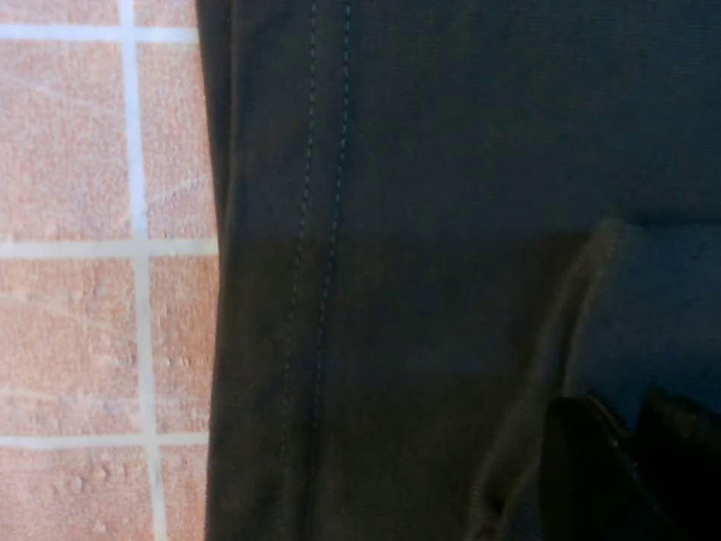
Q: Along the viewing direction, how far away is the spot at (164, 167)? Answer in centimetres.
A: Its depth is about 13.0 cm.
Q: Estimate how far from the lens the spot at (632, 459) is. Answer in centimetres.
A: 9.5 cm or so.
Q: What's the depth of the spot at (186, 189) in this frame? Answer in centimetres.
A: The camera is 13.1 cm from the spot at (186, 189).
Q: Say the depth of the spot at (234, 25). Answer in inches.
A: Maybe 4.9 in.
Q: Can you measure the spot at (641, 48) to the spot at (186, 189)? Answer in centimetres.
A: I get 9.0 cm.
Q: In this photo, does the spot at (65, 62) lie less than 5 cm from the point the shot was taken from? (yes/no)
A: No
